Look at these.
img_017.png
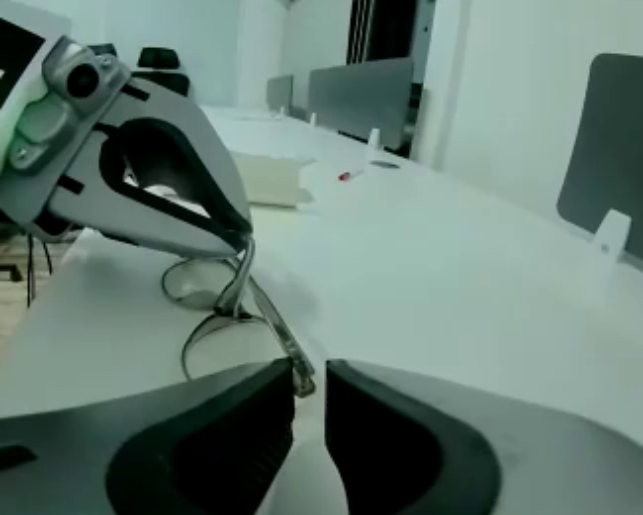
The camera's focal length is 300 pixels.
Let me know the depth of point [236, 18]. About 2069mm
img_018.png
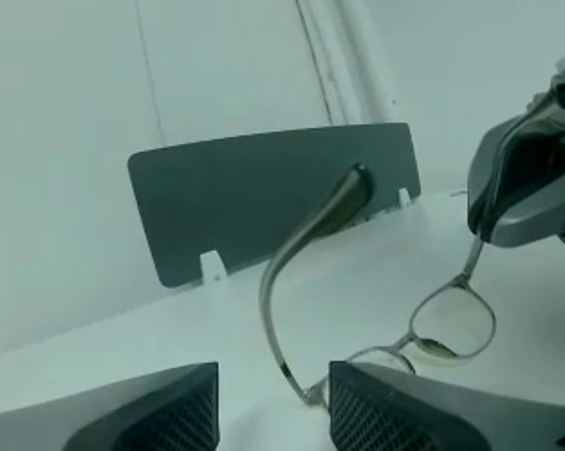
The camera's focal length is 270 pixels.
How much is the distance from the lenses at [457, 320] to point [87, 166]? About 650mm
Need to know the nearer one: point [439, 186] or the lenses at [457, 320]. The lenses at [457, 320]
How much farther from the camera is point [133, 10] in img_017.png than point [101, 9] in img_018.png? 1254mm
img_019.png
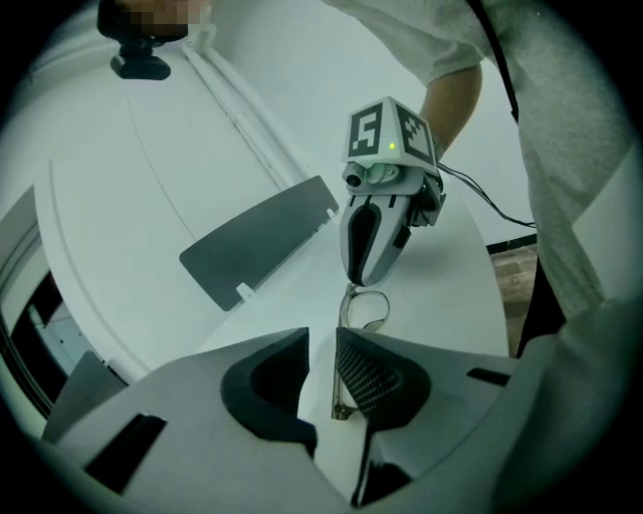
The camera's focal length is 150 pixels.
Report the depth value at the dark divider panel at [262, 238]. About 569mm
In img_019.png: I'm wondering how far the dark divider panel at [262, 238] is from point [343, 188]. About 647mm
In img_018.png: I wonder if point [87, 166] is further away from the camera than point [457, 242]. Yes
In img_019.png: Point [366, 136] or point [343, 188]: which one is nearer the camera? Point [366, 136]
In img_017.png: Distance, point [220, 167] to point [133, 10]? About 2982mm
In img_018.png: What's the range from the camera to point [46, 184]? About 438mm
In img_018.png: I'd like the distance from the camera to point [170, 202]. About 454mm
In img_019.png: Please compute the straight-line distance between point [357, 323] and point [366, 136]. About 208mm
